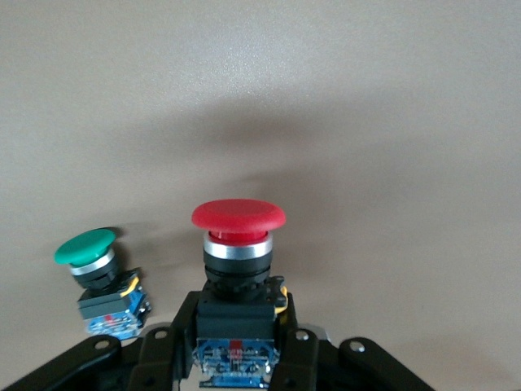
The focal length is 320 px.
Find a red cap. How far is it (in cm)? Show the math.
Pixel: (236, 221)
Endpoints: (192, 222), (285, 222)
Span in the image = 285 - 192 = 93 px
Actual span ≈ 3.9 cm
Distance = focal length · actual span / span in the image = 320 · 3.9 / 93 = 13.4 cm
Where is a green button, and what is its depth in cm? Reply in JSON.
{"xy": [89, 246], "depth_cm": 20.6}
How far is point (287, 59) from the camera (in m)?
0.198
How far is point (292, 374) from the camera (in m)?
0.090
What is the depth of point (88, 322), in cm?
22.0
